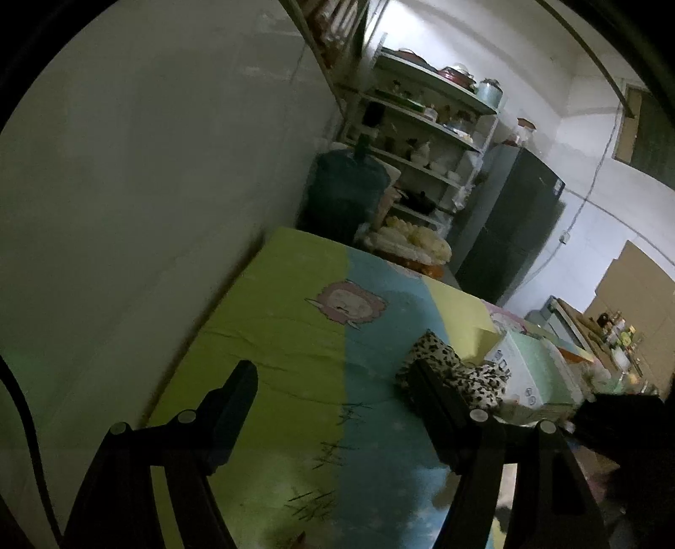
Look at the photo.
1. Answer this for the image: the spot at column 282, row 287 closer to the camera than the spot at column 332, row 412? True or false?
False
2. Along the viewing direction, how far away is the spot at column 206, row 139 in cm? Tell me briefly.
Its depth is about 12 cm.
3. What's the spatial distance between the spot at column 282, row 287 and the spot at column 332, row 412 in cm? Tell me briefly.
About 14 cm.
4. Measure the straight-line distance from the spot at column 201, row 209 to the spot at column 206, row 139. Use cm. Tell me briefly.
Around 5 cm.
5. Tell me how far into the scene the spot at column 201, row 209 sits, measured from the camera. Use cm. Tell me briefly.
It's 15 cm away.
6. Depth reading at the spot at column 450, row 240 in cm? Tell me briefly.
212 cm.
